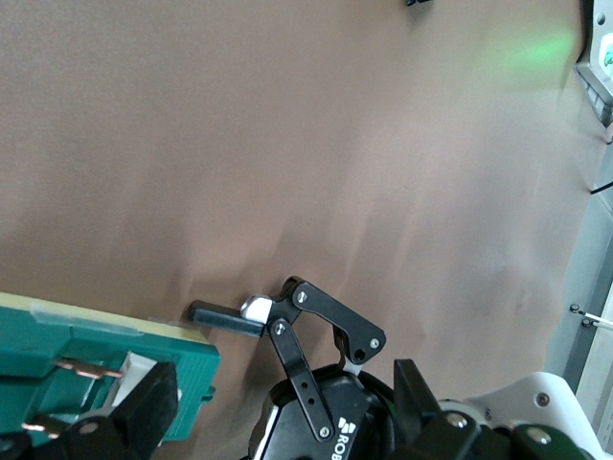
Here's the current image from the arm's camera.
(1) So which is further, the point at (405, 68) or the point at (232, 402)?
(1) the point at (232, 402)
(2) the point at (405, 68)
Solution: 2
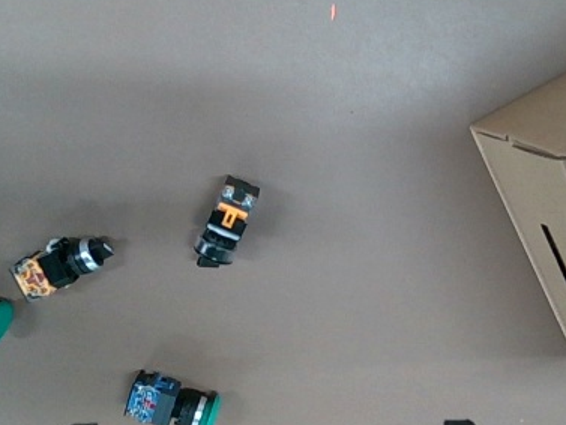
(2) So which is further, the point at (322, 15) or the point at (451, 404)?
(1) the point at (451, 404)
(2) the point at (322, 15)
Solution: 1
